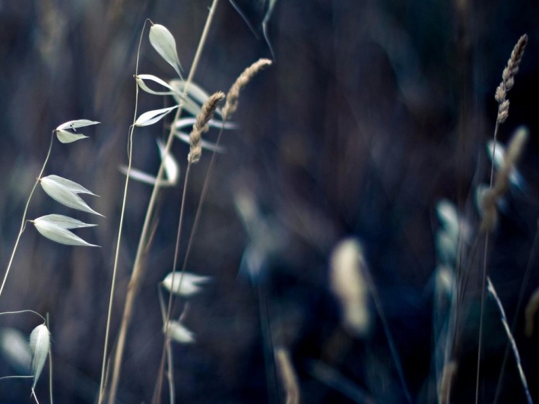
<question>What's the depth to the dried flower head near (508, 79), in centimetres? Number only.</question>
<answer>22.3</answer>
